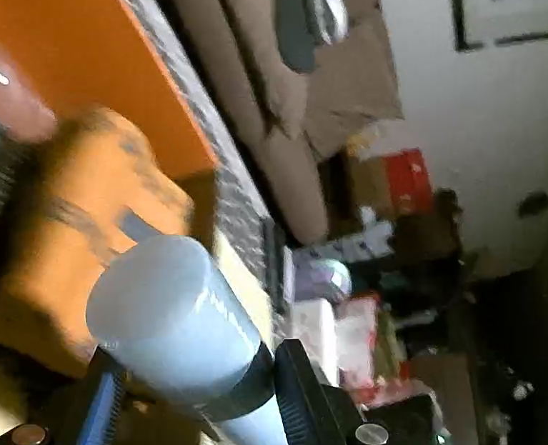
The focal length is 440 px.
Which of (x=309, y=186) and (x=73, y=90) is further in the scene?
(x=309, y=186)

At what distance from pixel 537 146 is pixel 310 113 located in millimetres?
1794

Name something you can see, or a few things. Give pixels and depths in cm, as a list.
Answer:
- pale blue tube [181,321]: 8.8 cm

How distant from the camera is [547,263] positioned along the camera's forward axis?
3.48 meters

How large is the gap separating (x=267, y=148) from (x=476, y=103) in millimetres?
1581

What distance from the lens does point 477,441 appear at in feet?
6.65

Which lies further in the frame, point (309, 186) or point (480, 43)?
point (480, 43)

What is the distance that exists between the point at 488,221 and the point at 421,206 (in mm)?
1051

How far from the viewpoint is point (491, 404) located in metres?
2.19

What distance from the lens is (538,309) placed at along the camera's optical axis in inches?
141.33

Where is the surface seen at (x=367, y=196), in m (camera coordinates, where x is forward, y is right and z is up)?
(2.414, 0.522, 0.147)

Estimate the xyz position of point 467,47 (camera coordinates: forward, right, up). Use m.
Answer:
(1.977, 1.014, 0.879)

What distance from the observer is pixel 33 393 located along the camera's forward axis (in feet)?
0.52

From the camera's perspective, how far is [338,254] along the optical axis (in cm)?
247.4

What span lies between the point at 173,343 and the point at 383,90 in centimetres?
191.4

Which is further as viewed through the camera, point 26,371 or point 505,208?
point 505,208

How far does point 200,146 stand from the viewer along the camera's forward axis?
306 mm

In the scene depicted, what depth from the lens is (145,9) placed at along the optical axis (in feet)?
1.60
